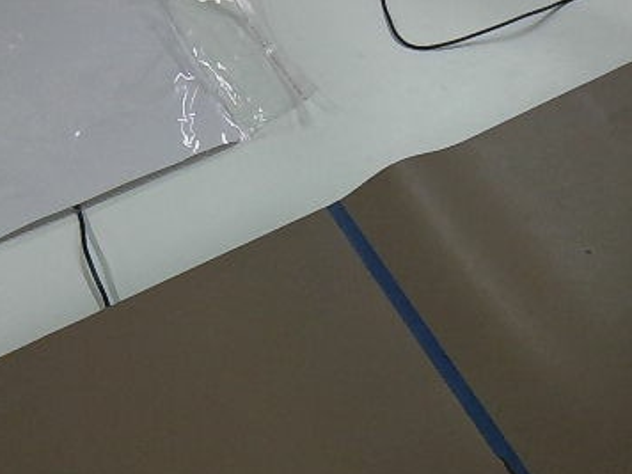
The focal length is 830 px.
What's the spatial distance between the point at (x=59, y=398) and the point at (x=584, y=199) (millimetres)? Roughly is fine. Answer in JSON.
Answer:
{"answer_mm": 346}
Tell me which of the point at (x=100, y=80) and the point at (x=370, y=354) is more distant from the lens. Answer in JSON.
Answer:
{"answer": "point at (x=100, y=80)"}
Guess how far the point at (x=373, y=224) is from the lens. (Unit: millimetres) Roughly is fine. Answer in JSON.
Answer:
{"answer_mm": 532}
